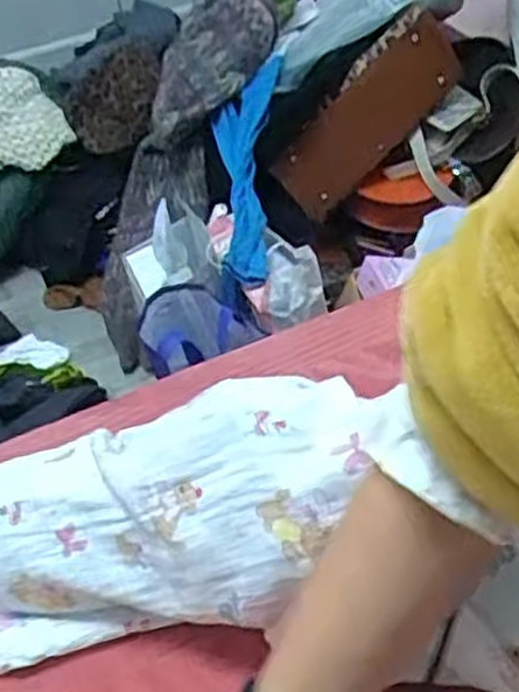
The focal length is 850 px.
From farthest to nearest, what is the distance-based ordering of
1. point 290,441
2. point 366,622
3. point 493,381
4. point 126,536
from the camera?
point 126,536
point 290,441
point 366,622
point 493,381

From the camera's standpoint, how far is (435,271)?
34.2cm

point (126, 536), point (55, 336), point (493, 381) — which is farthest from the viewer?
point (55, 336)

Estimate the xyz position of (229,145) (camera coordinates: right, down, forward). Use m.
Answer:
(-0.044, -0.305, 1.348)

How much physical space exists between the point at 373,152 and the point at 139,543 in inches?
41.16

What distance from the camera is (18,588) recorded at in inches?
22.18

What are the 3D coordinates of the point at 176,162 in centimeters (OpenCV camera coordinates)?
(-12.8, -28.6, 139.1)

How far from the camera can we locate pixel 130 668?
549 mm

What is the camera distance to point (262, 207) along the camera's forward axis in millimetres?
1256

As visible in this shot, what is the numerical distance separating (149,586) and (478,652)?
0.20 meters

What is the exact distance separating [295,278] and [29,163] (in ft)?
2.02

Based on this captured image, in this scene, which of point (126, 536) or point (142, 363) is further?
point (142, 363)

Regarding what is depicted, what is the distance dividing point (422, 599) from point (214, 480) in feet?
0.51

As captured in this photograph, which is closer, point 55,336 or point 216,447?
point 216,447

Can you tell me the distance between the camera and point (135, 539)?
1.734ft

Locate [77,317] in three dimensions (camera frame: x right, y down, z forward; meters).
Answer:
(-0.319, -0.047, 1.548)

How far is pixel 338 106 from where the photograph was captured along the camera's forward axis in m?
1.37

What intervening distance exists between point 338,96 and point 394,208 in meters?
0.21

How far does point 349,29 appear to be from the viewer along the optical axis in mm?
1376

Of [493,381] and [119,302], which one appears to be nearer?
[493,381]

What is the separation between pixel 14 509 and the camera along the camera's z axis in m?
0.56

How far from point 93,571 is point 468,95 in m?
1.11

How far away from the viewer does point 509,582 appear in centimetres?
45.5
